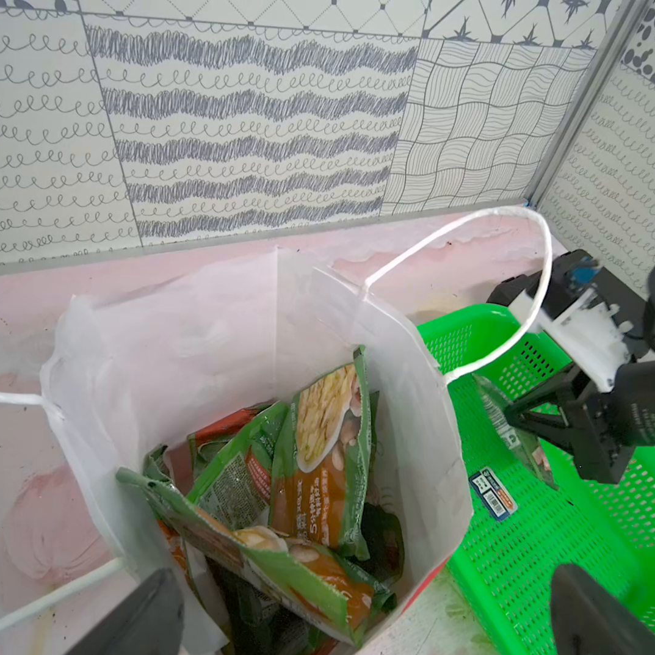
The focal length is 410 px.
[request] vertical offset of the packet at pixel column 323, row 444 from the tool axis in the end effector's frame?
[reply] down: 3.7in
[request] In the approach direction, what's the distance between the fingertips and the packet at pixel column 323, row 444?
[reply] approximately 6.7in
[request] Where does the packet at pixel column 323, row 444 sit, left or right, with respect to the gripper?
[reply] left
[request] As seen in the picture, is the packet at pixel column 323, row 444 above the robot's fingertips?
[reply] yes
